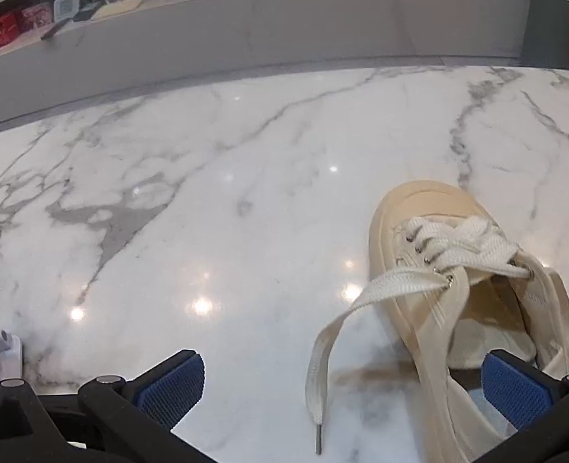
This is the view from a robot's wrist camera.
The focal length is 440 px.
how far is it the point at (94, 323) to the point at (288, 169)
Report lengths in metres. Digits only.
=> 0.24
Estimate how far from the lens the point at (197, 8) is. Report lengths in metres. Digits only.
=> 1.40
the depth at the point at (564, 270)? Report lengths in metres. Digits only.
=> 0.31
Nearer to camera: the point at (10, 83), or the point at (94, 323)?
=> point at (94, 323)
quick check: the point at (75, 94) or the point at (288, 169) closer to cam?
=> point at (288, 169)
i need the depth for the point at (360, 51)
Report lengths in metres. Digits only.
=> 1.51
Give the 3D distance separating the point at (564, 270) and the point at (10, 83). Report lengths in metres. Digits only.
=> 1.97
